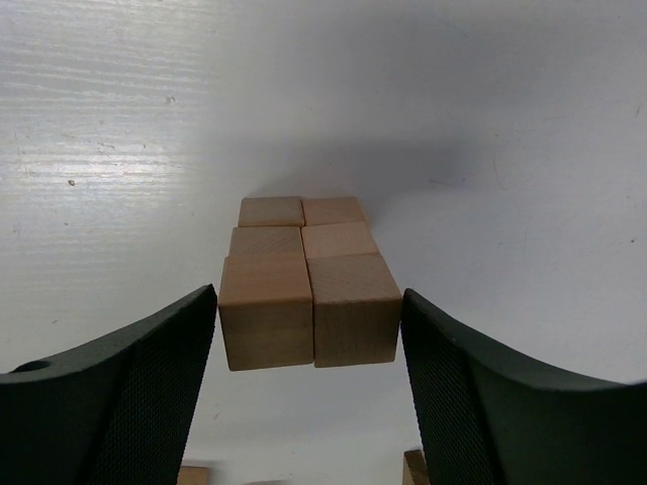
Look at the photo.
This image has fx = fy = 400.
Does the tower measure less than 0.1 metres from side to side?
A. No B. Yes
B
Estimate the distance from the camera to the tower.
A. 0.249 metres B. 0.162 metres C. 0.106 metres
B
